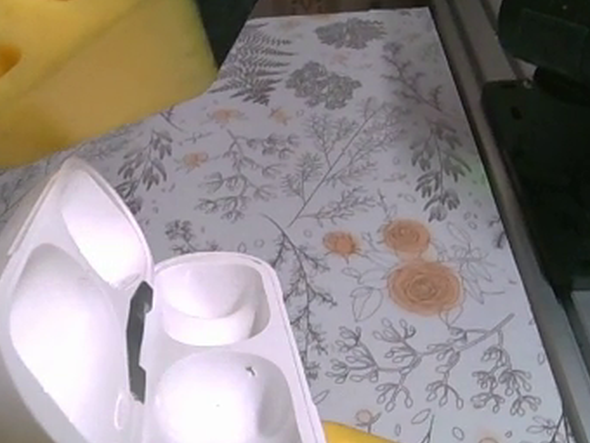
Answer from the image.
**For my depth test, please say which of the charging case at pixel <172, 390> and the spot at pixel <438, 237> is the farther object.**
the spot at pixel <438, 237>

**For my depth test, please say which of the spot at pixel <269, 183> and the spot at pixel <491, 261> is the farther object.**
the spot at pixel <269, 183>

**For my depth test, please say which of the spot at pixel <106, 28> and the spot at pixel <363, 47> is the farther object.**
the spot at pixel <363, 47>

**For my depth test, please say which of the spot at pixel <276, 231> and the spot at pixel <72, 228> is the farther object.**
the spot at pixel <276, 231>

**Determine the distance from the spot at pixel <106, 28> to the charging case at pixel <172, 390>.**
around 1.7 inches

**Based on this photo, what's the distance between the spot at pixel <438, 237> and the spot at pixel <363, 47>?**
around 9.4 inches

